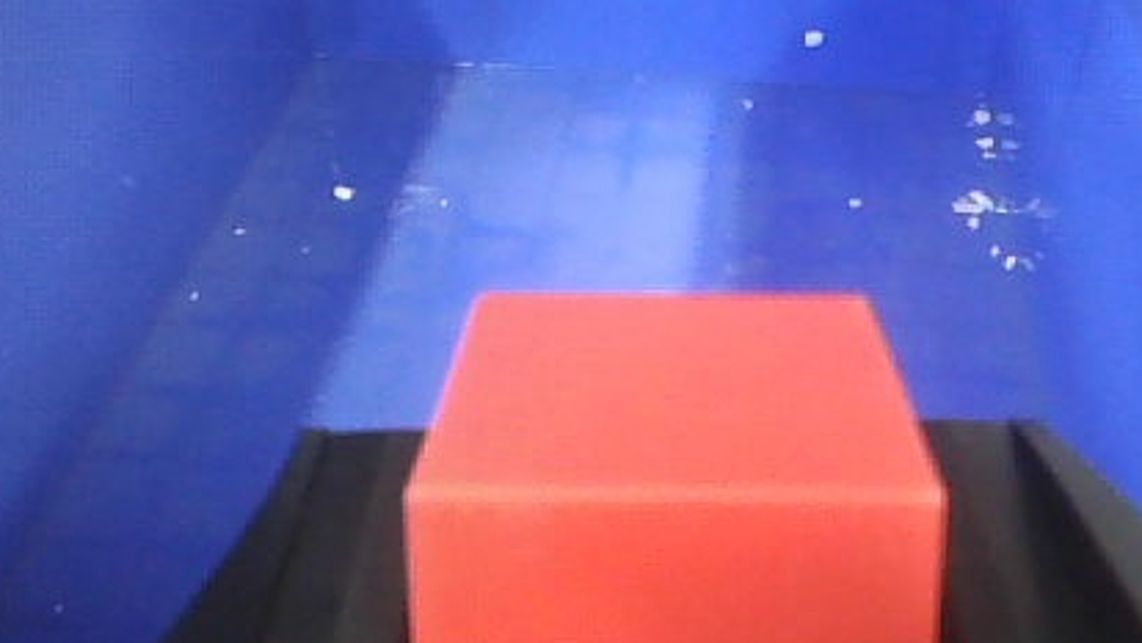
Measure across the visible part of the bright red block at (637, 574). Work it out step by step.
Physical size ≈ 3.2 cm
Edge pixels: (406, 574), (944, 574)
Apparent size = 944 - 406 = 538 px
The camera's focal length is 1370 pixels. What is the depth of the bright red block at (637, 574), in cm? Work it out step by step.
Depth = focal length * physical size / apparent size = 1370 * 3.2 / 538 = 8.1 cm
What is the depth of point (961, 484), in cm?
9.8
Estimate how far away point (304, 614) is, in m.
0.084
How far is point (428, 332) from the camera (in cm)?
47.5
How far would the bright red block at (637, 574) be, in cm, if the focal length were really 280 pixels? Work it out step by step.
Depth = focal length * physical size / apparent size = 280 * 3.2 / 538 = 1.7 cm
